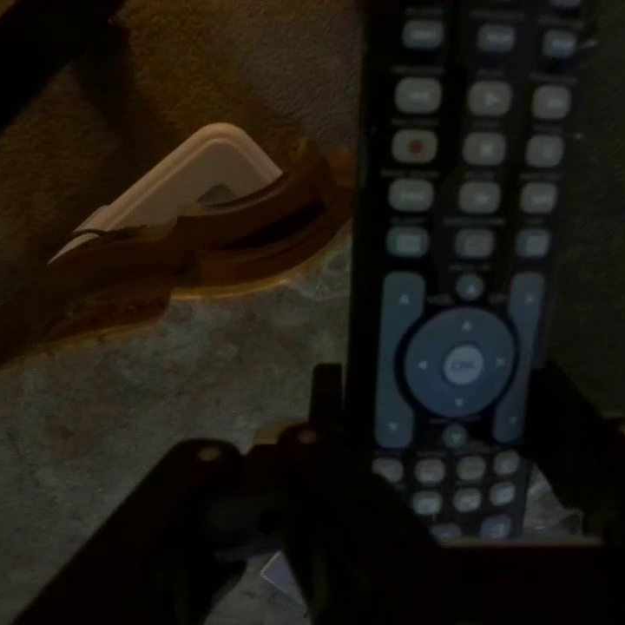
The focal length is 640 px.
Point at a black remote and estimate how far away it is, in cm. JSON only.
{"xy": [472, 72], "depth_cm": 12.5}
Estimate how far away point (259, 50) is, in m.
0.862
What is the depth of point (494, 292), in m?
0.139
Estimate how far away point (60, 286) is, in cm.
48.9
